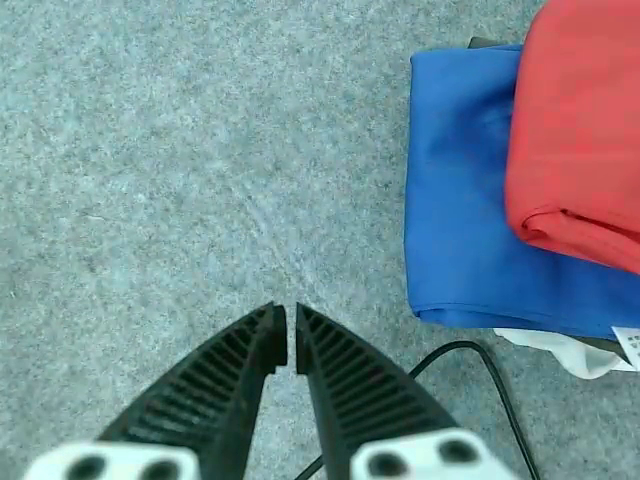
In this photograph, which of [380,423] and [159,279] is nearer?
[380,423]

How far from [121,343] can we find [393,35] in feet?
0.797

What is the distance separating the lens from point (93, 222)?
0.940 feet

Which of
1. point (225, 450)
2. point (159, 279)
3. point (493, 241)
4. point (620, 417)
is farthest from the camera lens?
point (159, 279)

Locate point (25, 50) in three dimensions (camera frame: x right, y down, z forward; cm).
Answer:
(-19.2, -12.2, 30.3)

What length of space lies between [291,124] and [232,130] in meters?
0.036

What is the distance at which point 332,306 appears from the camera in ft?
0.843

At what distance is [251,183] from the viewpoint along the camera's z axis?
269mm

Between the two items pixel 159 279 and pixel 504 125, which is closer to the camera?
pixel 504 125

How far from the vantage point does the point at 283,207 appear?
0.868ft

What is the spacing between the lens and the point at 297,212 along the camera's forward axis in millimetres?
263

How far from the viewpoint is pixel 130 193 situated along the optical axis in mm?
283

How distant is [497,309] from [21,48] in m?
0.333

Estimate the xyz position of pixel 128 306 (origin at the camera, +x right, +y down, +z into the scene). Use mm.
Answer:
(-114, 45, 280)

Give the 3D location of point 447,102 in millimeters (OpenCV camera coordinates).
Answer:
(63, -62, 216)

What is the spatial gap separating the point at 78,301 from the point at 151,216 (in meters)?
0.072

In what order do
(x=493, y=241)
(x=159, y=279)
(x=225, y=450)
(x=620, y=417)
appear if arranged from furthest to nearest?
(x=159, y=279) > (x=620, y=417) > (x=493, y=241) > (x=225, y=450)

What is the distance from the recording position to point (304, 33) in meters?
0.267

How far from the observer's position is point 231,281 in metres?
0.269

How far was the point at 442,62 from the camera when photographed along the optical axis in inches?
8.75

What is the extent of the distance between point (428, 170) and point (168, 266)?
0.163m

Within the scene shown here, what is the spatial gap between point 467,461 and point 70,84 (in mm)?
316

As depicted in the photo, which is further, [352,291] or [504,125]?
[352,291]
